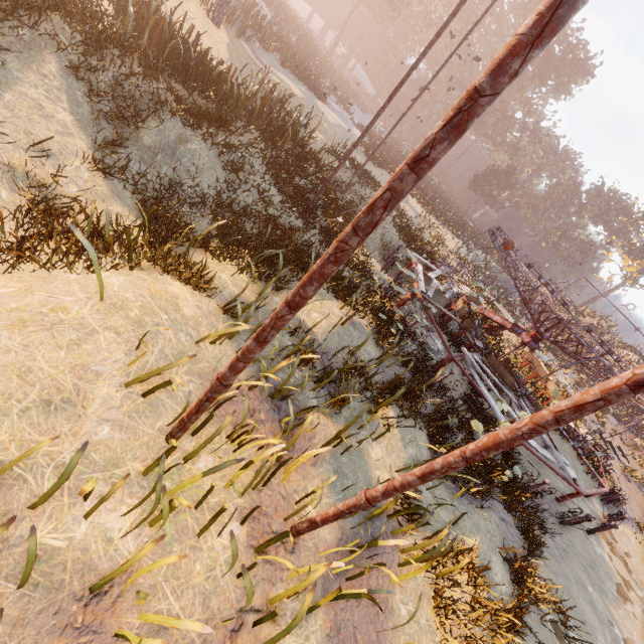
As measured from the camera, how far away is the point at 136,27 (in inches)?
381

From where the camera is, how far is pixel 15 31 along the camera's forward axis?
20.4 ft

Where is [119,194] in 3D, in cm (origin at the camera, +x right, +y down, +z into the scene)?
(-445, -280, 707)

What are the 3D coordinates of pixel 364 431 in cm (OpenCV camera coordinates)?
(94, 241, 710)

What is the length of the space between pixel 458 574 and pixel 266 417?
190 inches

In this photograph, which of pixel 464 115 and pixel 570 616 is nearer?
pixel 464 115

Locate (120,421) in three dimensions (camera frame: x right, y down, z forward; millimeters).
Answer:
(-2405, 1181, 3838)

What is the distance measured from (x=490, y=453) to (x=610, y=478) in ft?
59.8

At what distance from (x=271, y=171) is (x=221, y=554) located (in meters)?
10.9

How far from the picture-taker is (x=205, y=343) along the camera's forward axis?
5.58 meters

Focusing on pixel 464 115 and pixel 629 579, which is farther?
pixel 629 579

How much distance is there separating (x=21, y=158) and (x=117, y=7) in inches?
337

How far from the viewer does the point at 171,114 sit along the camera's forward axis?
26.1 feet

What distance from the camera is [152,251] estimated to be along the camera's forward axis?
593 cm

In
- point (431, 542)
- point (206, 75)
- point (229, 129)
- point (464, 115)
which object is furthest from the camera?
point (206, 75)

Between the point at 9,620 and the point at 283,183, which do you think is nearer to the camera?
the point at 9,620

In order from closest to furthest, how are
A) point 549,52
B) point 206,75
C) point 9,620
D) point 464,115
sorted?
1. point 464,115
2. point 9,620
3. point 206,75
4. point 549,52

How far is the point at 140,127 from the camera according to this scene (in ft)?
24.9

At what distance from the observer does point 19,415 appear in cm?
315

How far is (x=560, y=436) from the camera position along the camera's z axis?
14.5 meters

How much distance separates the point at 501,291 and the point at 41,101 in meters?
37.6

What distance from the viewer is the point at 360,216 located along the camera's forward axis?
2.16 metres

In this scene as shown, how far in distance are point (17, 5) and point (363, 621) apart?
12.0m
